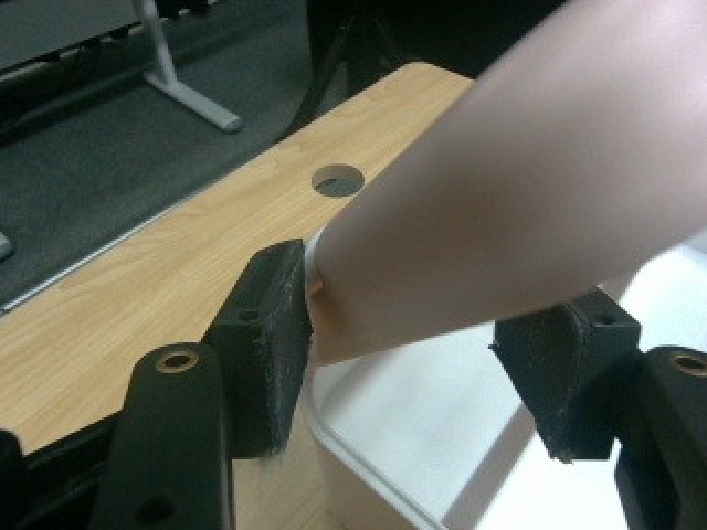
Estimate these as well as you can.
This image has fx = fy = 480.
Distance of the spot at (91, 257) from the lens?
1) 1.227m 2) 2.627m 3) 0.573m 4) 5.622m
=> 1
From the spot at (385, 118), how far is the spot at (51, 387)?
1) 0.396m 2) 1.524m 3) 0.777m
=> 1
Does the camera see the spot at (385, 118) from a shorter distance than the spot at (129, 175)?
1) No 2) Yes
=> 2
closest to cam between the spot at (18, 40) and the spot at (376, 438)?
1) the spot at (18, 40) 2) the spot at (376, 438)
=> 2
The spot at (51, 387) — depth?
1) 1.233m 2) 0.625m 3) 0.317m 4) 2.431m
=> 3
